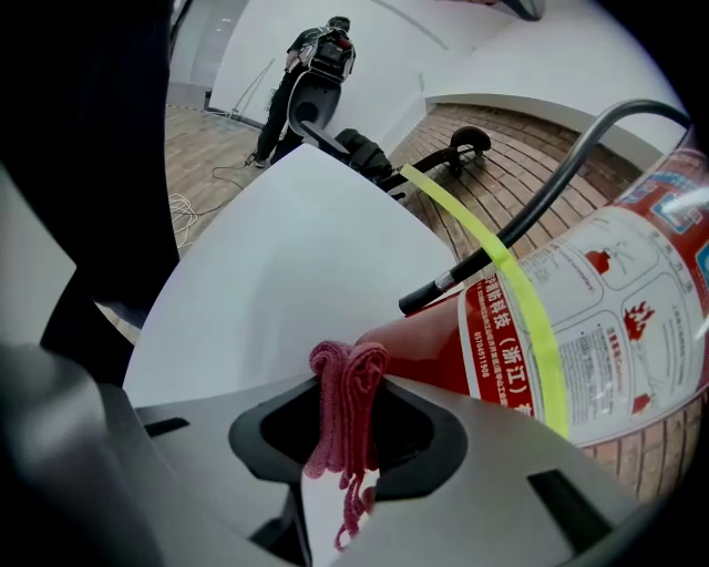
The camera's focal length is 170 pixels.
| distance from camera to the pink cloth at column 346, row 404 | 78 millimetres |
| distance from camera to pixel column 372, row 214 | 330 millimetres |
| distance from camera to pixel column 362, row 212 | 313 millimetres |
| distance from camera to pixel column 449, row 182 | 703 millimetres |
| distance from camera to pixel column 383, row 146 | 1630 millimetres |
